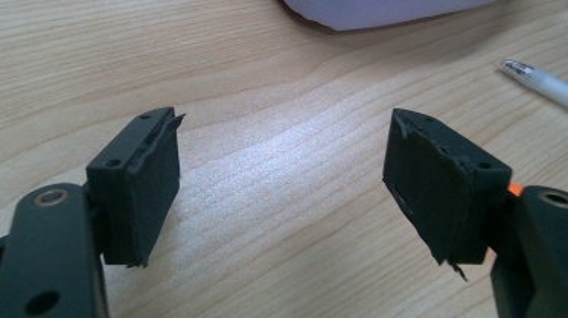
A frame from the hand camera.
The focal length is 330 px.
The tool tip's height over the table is 2.3 cm.
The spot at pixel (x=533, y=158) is 0.0 cm above the table.
